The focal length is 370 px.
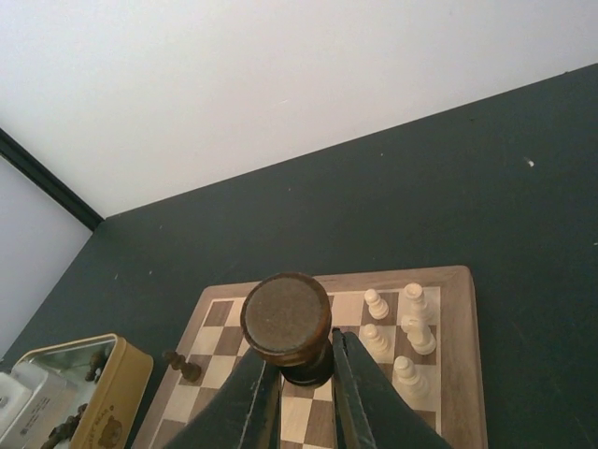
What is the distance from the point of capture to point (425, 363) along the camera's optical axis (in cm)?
25.5

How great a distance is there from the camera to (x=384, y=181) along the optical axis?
450 millimetres

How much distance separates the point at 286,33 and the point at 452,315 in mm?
411

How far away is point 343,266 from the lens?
1.267ft

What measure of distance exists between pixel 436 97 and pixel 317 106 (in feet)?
0.561

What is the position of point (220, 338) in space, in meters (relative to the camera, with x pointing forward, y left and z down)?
(0.363, 0.075, 0.112)

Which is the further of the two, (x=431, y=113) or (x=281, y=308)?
(x=431, y=113)

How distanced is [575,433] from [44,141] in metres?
0.875

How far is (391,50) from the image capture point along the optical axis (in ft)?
1.565

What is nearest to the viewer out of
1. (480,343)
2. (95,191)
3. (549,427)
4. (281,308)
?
(281,308)

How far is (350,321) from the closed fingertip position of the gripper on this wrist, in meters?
0.220

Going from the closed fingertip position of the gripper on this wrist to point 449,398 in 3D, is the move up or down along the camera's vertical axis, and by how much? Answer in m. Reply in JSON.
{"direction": "down", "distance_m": 0.078}

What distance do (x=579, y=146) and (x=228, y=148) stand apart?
49.3cm

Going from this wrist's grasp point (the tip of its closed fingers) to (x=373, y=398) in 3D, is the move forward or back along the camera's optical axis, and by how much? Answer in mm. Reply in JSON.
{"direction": "back", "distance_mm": 36}

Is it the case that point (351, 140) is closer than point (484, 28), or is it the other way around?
point (484, 28)

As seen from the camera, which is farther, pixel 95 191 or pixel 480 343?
pixel 95 191

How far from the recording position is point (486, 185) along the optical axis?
36.9 cm

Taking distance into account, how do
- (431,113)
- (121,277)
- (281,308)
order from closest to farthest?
(281,308) < (431,113) < (121,277)

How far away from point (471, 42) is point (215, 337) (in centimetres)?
46.3

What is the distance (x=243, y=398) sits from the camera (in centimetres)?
6.0

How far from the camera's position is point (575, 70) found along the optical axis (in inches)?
17.08

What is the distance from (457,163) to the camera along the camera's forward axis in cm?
41.2

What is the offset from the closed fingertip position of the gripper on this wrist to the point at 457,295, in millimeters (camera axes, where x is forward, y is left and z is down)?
(183, -121, 20)

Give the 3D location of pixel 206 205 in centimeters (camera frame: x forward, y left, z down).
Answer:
(62.9, 15.3, -3.5)

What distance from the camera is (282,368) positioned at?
79 millimetres

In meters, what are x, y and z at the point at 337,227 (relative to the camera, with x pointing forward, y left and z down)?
(0.432, -0.050, 0.003)

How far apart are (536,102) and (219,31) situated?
1.358 ft
